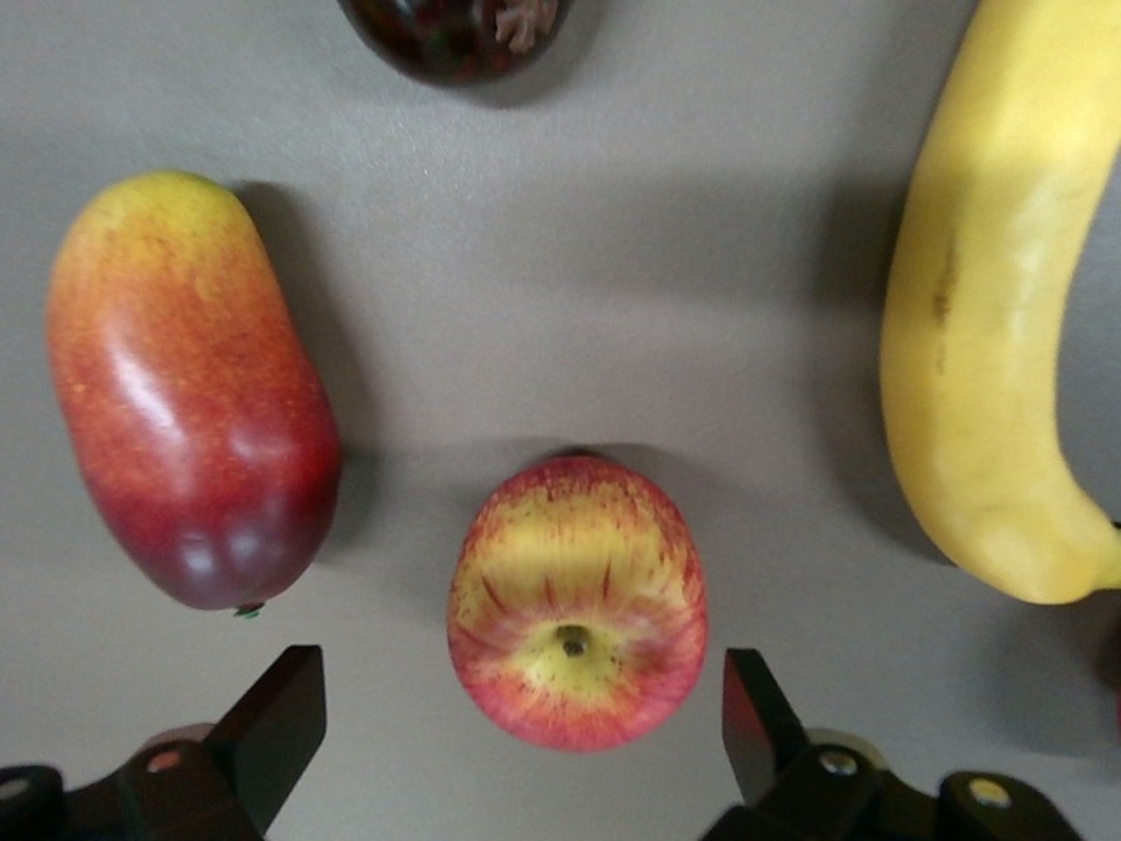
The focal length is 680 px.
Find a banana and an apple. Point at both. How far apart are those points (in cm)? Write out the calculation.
Banana: at (1013, 167), depth ≈ 15.0 cm
Apple: at (578, 612), depth ≈ 16.0 cm
Difference in the image plane ≈ 14.0 cm
Depth difference = 16.0 − 15.0 = 1.0 cm
Straight-line distance = √(difference in the image plane² + depth difference²) = √(14.0² + 1.0²) = 14.0 cm
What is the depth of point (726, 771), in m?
0.252
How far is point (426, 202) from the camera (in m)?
0.196
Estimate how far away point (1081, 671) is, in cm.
22.7
